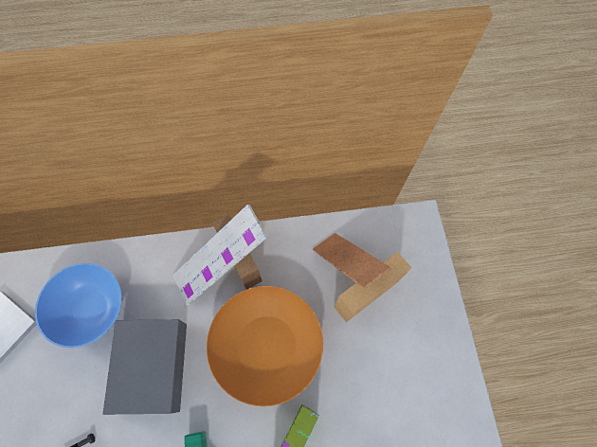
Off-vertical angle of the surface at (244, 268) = 89 degrees
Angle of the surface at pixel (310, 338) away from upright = 52 degrees
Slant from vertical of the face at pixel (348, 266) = 47 degrees
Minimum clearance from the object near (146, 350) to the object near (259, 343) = 4.7 centimeters
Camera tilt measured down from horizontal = 69 degrees
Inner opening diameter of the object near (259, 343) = 18.9 centimeters
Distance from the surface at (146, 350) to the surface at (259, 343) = 18.6 centimeters
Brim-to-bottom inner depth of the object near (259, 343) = 4.7 centimeters
